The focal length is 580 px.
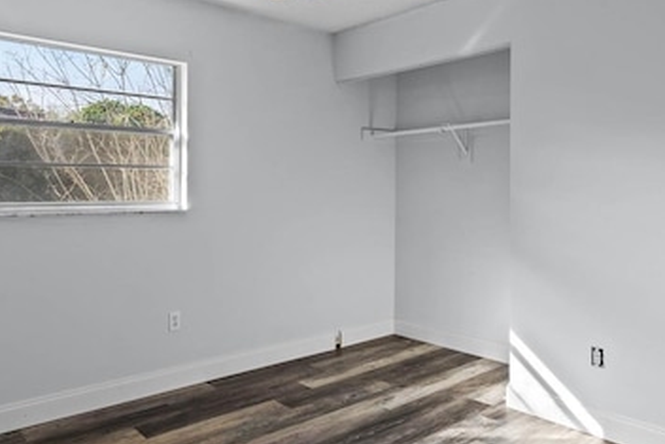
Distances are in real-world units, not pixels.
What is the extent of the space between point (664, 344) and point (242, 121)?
2.82 m

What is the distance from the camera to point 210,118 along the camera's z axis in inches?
152

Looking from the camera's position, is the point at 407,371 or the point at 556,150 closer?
the point at 556,150

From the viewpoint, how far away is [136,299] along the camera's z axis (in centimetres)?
355

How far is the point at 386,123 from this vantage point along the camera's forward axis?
4.97 m

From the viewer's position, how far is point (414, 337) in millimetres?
4941

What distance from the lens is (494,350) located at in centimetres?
439

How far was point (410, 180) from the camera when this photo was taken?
493cm

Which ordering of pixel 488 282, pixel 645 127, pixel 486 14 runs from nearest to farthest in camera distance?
pixel 645 127 → pixel 486 14 → pixel 488 282

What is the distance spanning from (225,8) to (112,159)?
130cm

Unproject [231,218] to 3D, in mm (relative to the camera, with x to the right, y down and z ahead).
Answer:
(-703, -30, 4005)

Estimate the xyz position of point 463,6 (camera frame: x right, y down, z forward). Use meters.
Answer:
(0.83, -1.37, 3.67)

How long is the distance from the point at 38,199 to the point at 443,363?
9.58ft

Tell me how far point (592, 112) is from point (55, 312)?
123 inches

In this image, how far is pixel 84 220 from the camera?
3.31 m

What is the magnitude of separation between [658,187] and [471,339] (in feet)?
6.66

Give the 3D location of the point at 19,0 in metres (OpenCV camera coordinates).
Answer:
(-1.68, -1.19, 3.02)

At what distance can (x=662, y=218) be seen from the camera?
288cm

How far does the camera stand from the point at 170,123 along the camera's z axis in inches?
147

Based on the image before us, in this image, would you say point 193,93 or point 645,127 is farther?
point 193,93

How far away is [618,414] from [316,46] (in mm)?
3160

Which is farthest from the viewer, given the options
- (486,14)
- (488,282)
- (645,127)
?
(488,282)

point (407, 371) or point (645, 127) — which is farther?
point (407, 371)
